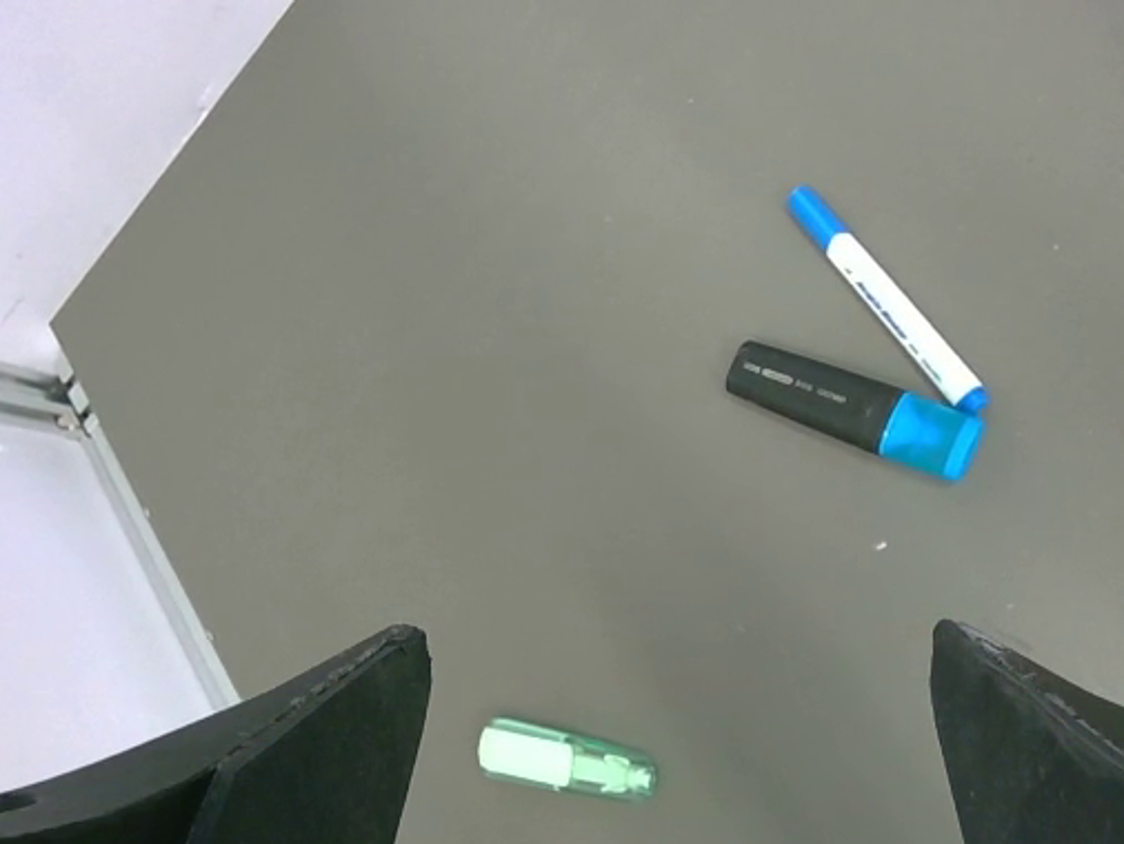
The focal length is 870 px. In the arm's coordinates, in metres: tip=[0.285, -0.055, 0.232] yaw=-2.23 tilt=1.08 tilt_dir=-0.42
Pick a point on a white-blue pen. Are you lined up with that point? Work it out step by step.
White-blue pen: at (960, 387)
Spot straight below the gripper: (904, 658)
Offset right in the picture ≈ 0.028 m
Offset up in the picture ≈ 0.103 m
Picture right, in the arm's axes = (cos(yaw), sin(yaw)) = (cos(-2.23), sin(-2.23)) = (-0.612, -0.790)
Picture up, in the arm's axes = (-sin(yaw), cos(yaw)) = (0.790, -0.612)
Move = offset right × picture right + offset up × picture up = 0.028 × (-0.612, -0.790) + 0.103 × (0.790, -0.612) = (0.064, -0.085) m
New position = tip + move = (0.285, -0.055) + (0.064, -0.085) = (0.349, -0.140) m
Length of the move = √(0.064² + (-0.085)²) = 0.106 m
Lined up (within 0.02 m)? 0.106 ≥ 0.02, so no
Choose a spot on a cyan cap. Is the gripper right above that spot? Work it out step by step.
Cyan cap: at (931, 438)
Spot straight below the gripper: (904, 658)
Offset right in the picture ≈ 0.018 m
Offset up in the picture ≈ 0.082 m
Picture right, in the arm's axes = (cos(yaw), sin(yaw)) = (cos(-2.23), sin(-2.23)) = (-0.612, -0.790)
Picture up, in the arm's axes = (-sin(yaw), cos(yaw)) = (0.790, -0.612)
Move = offset right × picture right + offset up × picture up = 0.018 × (-0.612, -0.790) + 0.082 × (0.790, -0.612) = (0.054, -0.064) m
New position = tip + move = (0.285, -0.055) + (0.054, -0.064) = (0.339, -0.119) m
Length of the move = √(0.054² + (-0.064)²) = 0.084 m
Lined up (within 0.02 m)? 0.084 ≥ 0.02, so no
